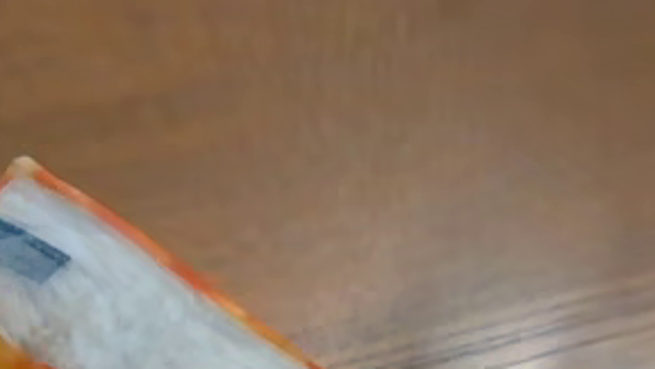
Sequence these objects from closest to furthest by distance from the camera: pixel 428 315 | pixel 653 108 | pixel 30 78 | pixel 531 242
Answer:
pixel 30 78
pixel 428 315
pixel 531 242
pixel 653 108

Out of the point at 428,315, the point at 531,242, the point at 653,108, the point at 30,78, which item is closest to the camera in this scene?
the point at 30,78

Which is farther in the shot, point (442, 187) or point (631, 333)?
point (631, 333)

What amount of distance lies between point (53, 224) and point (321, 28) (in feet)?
0.83

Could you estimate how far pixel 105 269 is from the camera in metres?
0.08

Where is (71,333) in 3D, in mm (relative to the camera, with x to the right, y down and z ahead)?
(-28, 16, 76)

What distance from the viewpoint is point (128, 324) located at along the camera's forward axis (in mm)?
79

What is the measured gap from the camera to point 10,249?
8.2 centimetres

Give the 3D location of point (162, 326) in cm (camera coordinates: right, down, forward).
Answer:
(-1.8, 1.6, 8.0)

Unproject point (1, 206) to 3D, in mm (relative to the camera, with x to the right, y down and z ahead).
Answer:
(-40, 2, 87)

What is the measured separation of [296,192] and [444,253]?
0.249ft

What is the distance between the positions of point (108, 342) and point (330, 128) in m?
0.26

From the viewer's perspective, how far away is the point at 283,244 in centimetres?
31.6

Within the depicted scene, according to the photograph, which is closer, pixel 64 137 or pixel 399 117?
pixel 64 137

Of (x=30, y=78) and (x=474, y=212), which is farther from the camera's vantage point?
(x=474, y=212)

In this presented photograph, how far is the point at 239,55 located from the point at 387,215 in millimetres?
95

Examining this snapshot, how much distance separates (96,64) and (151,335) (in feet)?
0.76

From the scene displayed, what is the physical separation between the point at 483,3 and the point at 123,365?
0.32m

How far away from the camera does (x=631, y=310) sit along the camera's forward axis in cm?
38.5

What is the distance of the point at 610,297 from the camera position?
0.38 metres

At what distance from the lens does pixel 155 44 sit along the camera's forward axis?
300 mm

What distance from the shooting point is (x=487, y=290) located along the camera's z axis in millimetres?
354

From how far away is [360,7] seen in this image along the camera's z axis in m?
0.34
